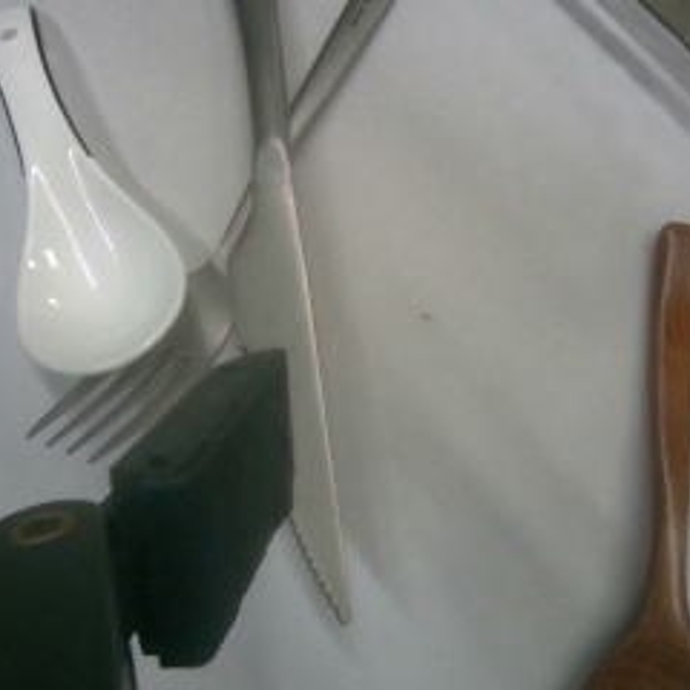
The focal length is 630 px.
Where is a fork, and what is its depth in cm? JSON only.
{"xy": [127, 398], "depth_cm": 16.1}
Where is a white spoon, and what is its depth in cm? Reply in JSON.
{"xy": [102, 268], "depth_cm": 16.4}
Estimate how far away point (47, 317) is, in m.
0.15
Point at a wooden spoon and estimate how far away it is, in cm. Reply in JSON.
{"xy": [656, 662], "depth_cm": 15.1}
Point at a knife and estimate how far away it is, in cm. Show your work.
Location: (265, 268)
Edge pixels: (237, 318), (311, 309)
Size in the image = sqrt((311 - 237)**2 + (318 - 309)**2) = 75 px
True size ~ 1.9 cm
Distance from the camera = focal length * true size / size in the image = 630 * 1.9 / 75 = 16.0 cm
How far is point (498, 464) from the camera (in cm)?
17.3
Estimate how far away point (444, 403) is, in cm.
17.6
